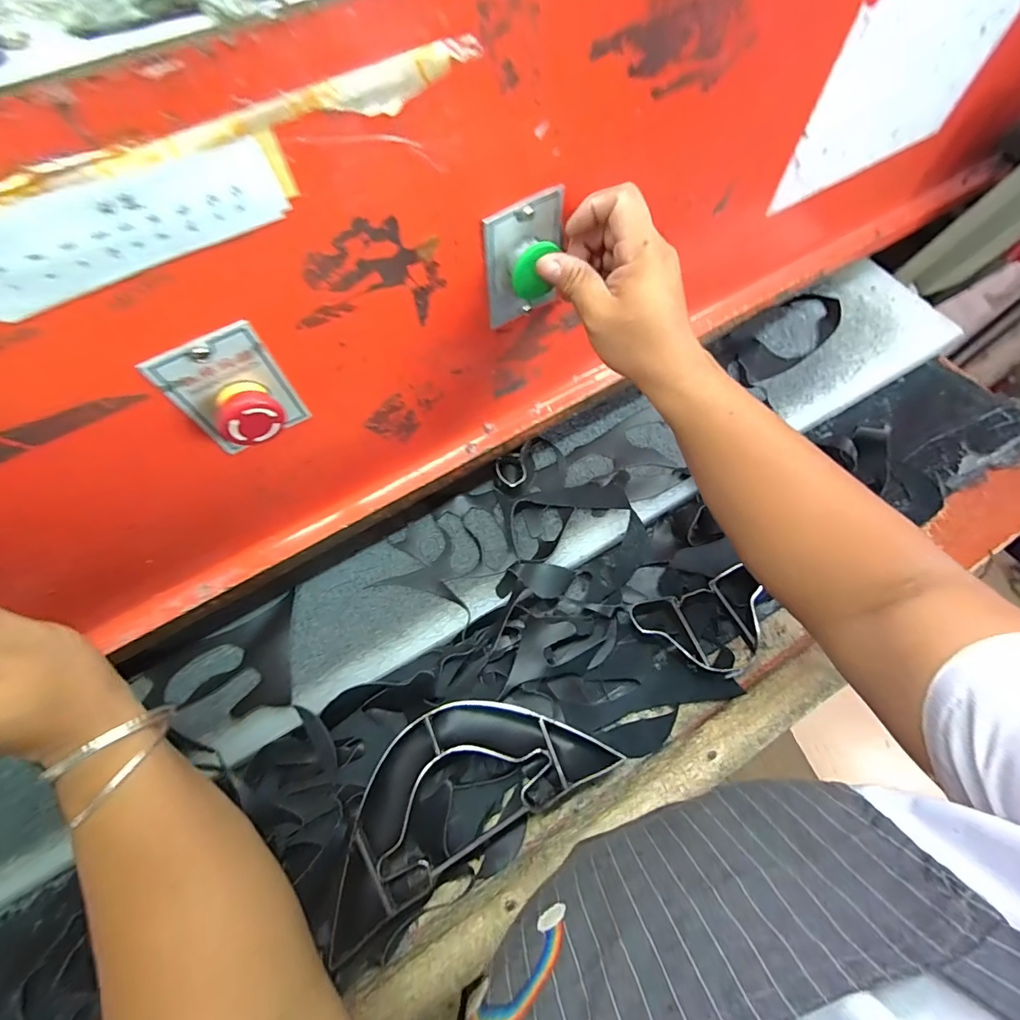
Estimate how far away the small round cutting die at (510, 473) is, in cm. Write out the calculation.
Endpoints: (503, 456), (516, 488)
Actual span ≈ 3.8 cm
Span in pixels = √((516 - 503)² + (488 - 456)²) = 35 px
Focal length ≈ 480 px
Depth = focal length · actual span / span in pixels = 480 · 3.8 / 35 = 52.1 cm
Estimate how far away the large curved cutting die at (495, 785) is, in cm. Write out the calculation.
Endpoints: (330, 968), (621, 753)
Actual span ≈ 31.6 cm
Span in pixels = √((621 - 330)² + (968 - 753)²) = 362 px
Depth = focal length · actual span / span in pixels = 480 · 31.6 / 362 = 41.9 cm
